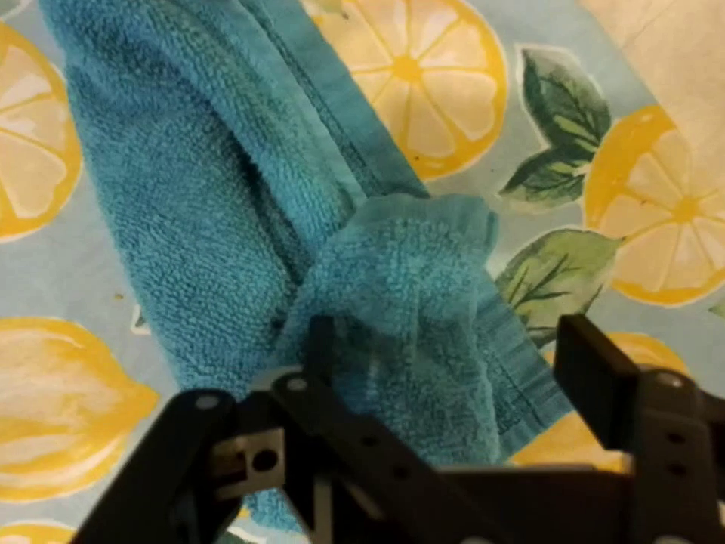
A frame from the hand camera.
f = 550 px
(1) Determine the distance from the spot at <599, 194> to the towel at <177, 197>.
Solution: 6.0 in
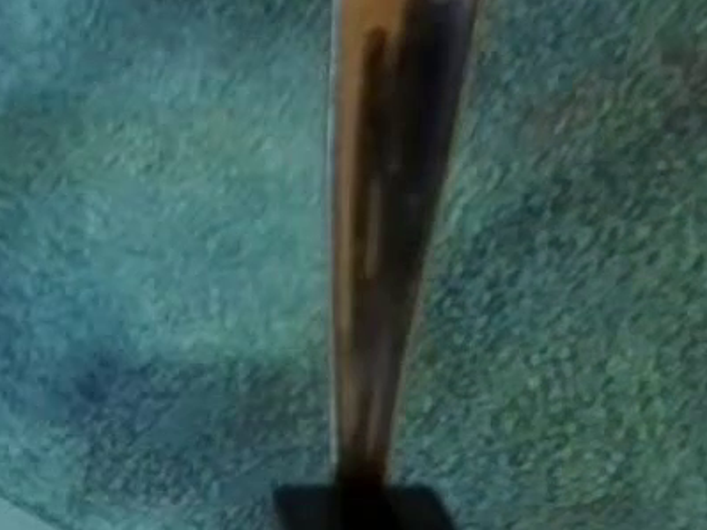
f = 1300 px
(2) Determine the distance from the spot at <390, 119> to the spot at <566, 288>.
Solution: 4.0 in
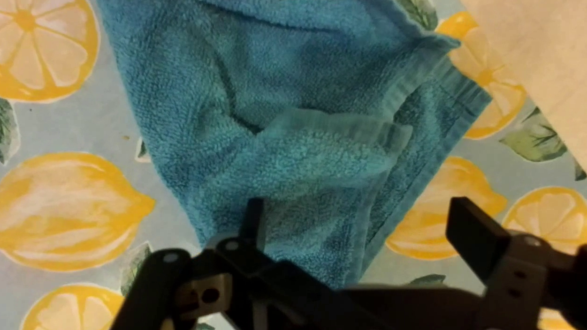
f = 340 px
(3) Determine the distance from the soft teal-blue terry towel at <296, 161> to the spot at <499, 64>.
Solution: 5.7 in
